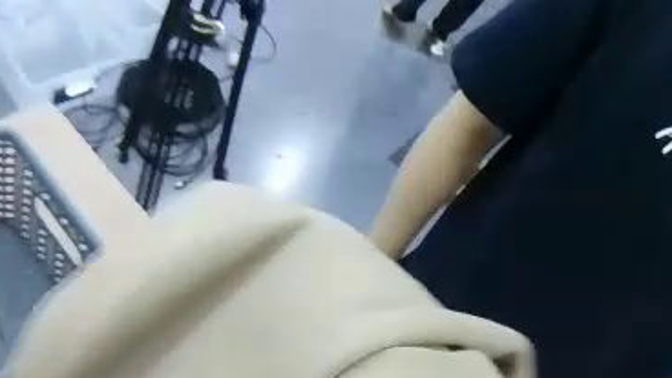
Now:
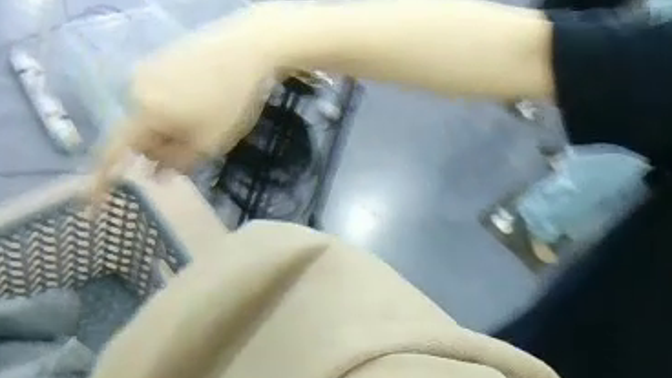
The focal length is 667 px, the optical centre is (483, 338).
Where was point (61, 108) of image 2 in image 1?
out of view
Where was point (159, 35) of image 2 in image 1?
[72, 5]
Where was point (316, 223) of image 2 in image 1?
[222, 171]
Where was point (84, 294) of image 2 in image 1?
out of view
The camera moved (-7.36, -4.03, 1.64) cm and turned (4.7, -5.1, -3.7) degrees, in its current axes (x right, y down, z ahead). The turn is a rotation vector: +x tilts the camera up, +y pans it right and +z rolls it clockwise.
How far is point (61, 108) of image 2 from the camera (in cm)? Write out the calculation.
Match in image 1: out of view, so can't triangulate
Estimated depth ≈ 168.9 cm
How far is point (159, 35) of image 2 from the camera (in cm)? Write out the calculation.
Match in image 1: (72, 5)
Lens distortion: too large to triangulate
Estimated depth ≈ 192.9 cm
